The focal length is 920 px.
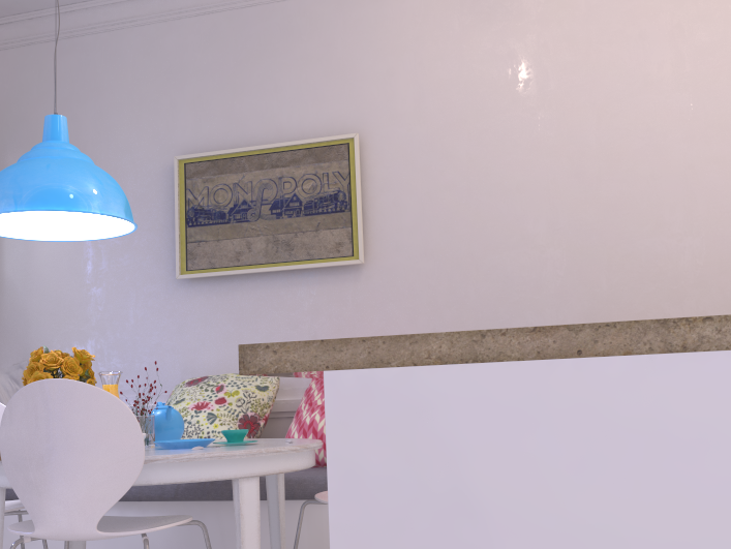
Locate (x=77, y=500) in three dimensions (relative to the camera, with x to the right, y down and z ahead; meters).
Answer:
(-0.74, 0.58, 2.33)

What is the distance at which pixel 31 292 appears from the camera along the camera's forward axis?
485 cm

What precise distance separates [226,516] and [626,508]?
2.67 m

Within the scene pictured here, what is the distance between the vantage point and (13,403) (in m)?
2.41

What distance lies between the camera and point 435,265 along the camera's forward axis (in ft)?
14.0

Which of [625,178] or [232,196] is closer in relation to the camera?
[625,178]

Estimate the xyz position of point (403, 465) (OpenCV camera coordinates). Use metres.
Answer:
(0.05, 0.26, 1.26)

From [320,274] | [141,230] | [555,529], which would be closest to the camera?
[555,529]

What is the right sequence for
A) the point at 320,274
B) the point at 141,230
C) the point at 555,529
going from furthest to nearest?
the point at 141,230 → the point at 320,274 → the point at 555,529

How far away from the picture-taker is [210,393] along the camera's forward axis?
4.14 m

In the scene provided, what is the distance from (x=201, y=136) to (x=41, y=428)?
2.57 m

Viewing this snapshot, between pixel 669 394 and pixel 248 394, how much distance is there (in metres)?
3.11

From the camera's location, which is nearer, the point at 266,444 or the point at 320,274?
the point at 266,444

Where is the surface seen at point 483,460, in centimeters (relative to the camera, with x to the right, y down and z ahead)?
(16, 25, 124)

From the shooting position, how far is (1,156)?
501 cm

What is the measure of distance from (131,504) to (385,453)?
2732 millimetres

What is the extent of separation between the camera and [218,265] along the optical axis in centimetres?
450

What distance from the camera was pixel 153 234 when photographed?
469 cm

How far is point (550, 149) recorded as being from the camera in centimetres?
419

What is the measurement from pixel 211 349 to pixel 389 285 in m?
0.95

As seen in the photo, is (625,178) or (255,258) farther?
(255,258)

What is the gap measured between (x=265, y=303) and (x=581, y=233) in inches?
60.4

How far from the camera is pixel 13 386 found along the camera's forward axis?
4.77m
